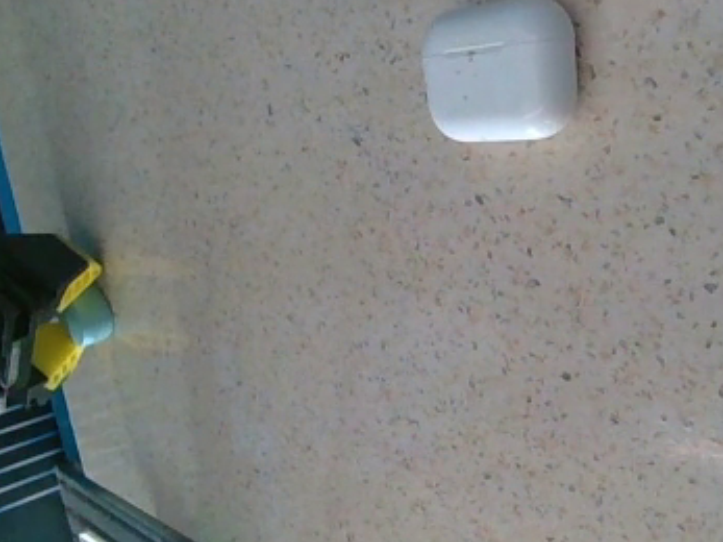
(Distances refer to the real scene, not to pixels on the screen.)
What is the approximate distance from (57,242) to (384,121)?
30.9 centimetres

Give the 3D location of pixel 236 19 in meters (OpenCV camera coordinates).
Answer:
(-0.058, -0.119, 0.406)

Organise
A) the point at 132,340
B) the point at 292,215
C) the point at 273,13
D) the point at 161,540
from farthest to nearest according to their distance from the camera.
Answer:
the point at 161,540
the point at 132,340
the point at 292,215
the point at 273,13

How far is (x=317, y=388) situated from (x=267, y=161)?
11.8 centimetres

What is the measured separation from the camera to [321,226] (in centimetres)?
39.2

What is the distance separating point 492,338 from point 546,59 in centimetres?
11.5

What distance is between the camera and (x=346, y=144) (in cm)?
36.4

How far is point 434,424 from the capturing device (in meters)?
0.362

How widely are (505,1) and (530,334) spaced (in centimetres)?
11.9

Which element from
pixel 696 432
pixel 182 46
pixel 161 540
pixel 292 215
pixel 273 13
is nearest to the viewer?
pixel 696 432

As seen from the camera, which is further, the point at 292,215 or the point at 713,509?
the point at 292,215

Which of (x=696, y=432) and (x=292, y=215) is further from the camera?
(x=292, y=215)

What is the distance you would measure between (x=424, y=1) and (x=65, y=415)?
623mm

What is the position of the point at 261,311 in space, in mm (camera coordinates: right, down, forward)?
(-53, 23, 453)

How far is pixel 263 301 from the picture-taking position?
17.65 inches

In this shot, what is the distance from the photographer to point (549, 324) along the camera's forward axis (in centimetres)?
29.6

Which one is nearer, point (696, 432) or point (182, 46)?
point (696, 432)

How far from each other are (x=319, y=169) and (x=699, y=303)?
0.193 m

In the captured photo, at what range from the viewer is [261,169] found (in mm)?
419

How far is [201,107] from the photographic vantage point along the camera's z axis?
44.9 cm

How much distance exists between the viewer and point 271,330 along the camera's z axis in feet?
1.476

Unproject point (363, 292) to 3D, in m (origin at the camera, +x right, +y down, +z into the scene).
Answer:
(0.002, 0.010, 0.379)

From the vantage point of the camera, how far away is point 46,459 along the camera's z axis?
0.824 meters
